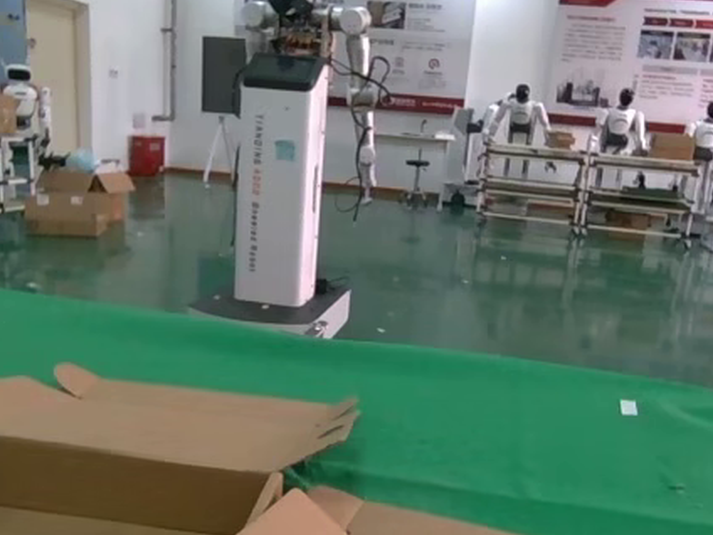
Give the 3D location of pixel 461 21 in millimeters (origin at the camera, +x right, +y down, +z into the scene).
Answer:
(1003, -2339, 6326)

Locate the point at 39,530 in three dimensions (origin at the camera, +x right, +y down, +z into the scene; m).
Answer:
(-0.216, 0.180, 0.447)

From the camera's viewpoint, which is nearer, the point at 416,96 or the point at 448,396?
the point at 448,396

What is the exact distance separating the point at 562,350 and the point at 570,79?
12.942 feet

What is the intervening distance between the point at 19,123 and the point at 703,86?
581.3 centimetres

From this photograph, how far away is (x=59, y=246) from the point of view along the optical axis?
446.7 cm

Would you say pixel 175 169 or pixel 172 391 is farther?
pixel 175 169

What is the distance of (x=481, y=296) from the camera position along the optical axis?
389.2cm

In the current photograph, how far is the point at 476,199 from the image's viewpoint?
6.295 m

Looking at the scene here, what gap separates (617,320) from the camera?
3627 millimetres

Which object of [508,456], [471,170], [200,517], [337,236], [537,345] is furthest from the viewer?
[471,170]

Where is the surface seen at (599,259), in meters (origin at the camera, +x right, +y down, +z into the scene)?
(1.855, -0.057, 4.961)

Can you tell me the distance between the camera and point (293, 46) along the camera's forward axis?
8.476 feet

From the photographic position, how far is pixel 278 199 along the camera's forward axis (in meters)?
2.510

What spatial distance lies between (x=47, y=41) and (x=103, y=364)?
20.133 ft

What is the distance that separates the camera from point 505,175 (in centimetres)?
599.7

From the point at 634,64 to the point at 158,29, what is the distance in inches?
188.22

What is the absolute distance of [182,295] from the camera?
3.644 m

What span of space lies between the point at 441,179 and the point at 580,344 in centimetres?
357.0

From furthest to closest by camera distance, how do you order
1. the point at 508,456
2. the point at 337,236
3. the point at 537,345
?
1. the point at 337,236
2. the point at 537,345
3. the point at 508,456

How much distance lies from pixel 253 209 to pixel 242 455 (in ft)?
6.849

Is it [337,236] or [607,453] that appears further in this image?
[337,236]

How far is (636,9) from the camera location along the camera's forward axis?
6000mm
